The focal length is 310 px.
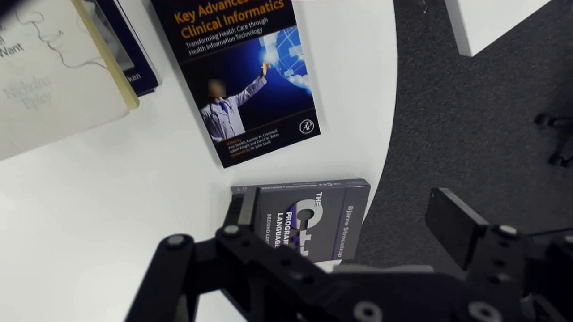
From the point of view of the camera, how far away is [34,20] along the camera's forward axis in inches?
10.16

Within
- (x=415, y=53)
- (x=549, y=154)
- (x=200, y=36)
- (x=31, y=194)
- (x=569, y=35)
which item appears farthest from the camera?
(x=549, y=154)

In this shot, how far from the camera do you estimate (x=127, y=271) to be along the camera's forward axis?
487 millimetres

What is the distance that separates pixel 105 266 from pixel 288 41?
430 mm

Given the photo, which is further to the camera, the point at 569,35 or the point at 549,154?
the point at 549,154

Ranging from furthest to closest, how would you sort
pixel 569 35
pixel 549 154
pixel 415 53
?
pixel 549 154, pixel 569 35, pixel 415 53

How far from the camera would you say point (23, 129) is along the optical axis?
293 millimetres

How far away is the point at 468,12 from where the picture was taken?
0.425 metres

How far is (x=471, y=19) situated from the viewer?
0.431 metres

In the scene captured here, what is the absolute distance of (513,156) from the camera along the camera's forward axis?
1681 millimetres

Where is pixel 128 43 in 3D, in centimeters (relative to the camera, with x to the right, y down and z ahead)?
(-15.3, -11.7, 30.6)

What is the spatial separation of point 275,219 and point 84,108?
0.995 feet

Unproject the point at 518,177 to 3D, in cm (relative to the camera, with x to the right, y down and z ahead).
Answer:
(136.2, 9.7, 176.7)

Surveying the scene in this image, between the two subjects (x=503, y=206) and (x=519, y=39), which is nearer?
(x=519, y=39)

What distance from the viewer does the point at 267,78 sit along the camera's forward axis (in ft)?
1.313

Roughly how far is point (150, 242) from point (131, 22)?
0.313 meters

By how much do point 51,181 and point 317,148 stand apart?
36.8 centimetres

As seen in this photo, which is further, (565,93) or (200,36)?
(565,93)

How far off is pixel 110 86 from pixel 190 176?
0.188 m

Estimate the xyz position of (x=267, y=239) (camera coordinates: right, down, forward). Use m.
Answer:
(-0.023, 0.129, 0.498)

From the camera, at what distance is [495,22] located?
441 mm

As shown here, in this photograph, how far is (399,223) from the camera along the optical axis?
168.1 centimetres

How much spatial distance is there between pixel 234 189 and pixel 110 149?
17.6 cm
